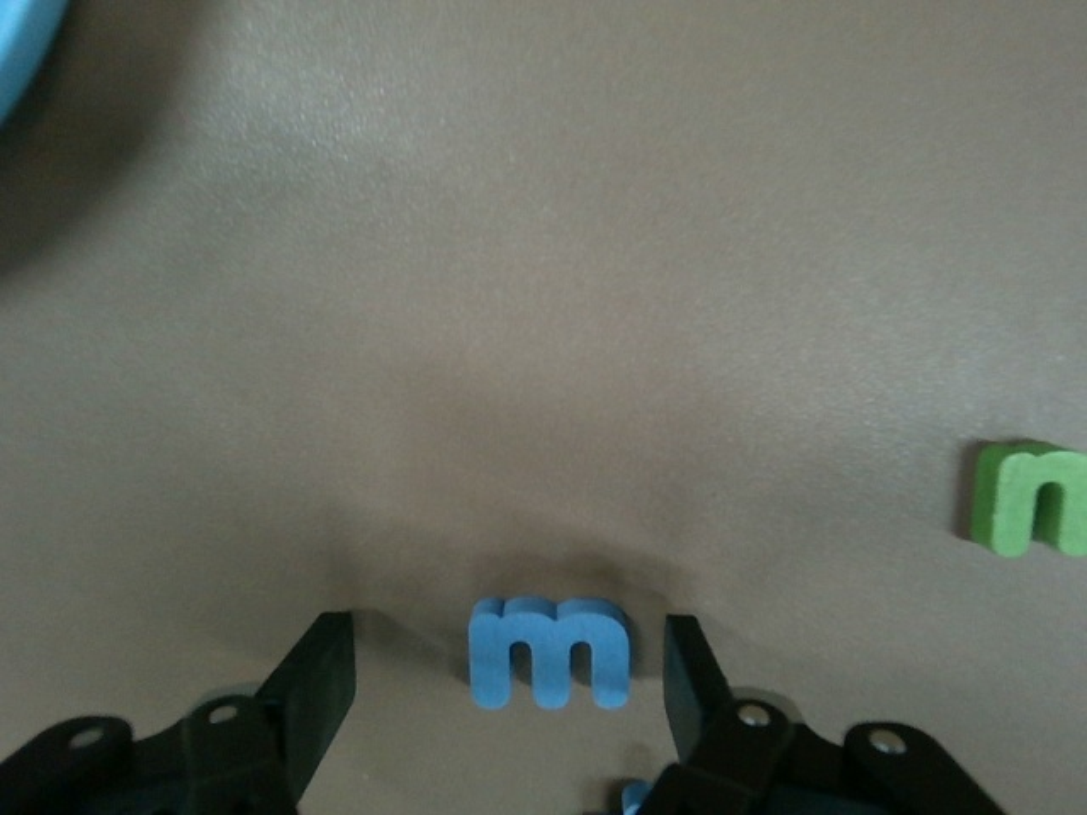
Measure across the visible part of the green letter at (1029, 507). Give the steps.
Real span ~ 2.2 cm
Edge pixels: (1029, 444), (1029, 542)
Apparent span = 542 - 444 = 98 px
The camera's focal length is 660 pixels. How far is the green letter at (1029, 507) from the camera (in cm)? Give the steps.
Depth = focal length * real span / apparent span = 660 * 2.2 / 98 = 14.8 cm
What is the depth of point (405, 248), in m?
0.139
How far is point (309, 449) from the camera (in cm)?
14.7
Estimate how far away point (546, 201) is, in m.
0.138
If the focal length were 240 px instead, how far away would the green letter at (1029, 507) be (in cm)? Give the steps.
Depth = focal length * real span / apparent span = 240 * 2.2 / 98 = 5.4 cm
